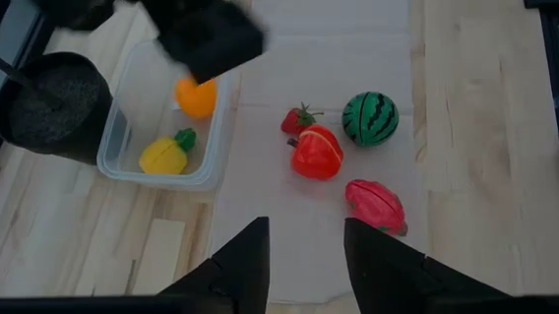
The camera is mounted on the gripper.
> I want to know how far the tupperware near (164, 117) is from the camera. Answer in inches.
Approx. 17.2 inches.
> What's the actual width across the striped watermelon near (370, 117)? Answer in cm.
Approx. 6.0 centimetres.
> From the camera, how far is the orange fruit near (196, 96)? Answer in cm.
Approx. 38.6 centimetres.
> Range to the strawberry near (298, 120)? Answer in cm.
Approx. 38.4 centimetres.
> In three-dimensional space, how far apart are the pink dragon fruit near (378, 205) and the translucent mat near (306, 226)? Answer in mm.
Approx. 87 millimetres.
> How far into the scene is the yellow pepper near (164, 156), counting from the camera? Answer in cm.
Approx. 36.5 centimetres.
